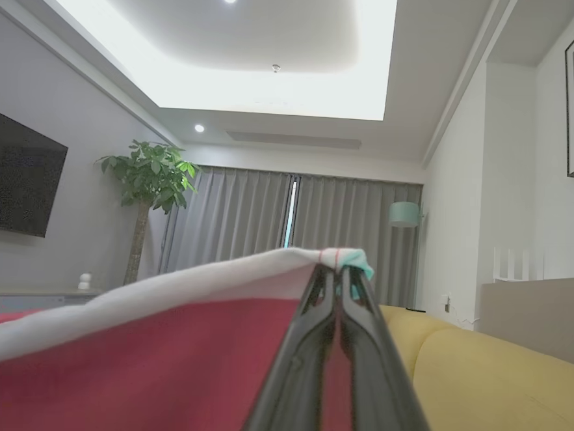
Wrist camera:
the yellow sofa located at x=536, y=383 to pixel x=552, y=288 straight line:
0.55 m
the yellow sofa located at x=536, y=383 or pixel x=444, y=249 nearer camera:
The yellow sofa located at x=536, y=383
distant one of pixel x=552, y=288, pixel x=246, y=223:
Pixel x=246, y=223
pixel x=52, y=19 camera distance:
2.53 m
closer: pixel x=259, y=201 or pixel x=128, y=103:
Pixel x=128, y=103
